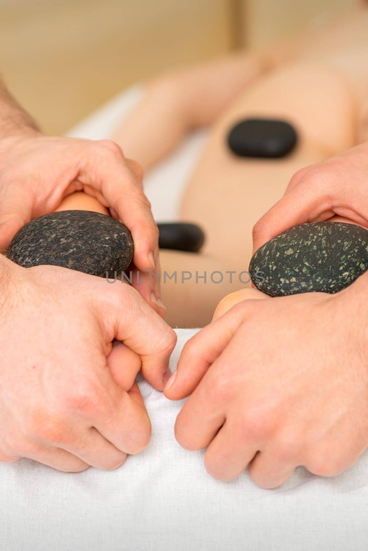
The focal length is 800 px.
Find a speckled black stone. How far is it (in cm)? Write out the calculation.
Pixel: (74, 242)
Opposite edges: (12, 241), (133, 246)
Span in pixels = sqrt((133 - 12)**2 + (246 - 241)**2) = 121 px
True span ~ 8.0 cm
Distance from the camera = focal length * true span / span in pixels = 800 * 8.0 / 121 = 52.9 cm
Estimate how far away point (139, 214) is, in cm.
56.0
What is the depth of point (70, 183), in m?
0.617
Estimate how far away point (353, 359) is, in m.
0.441
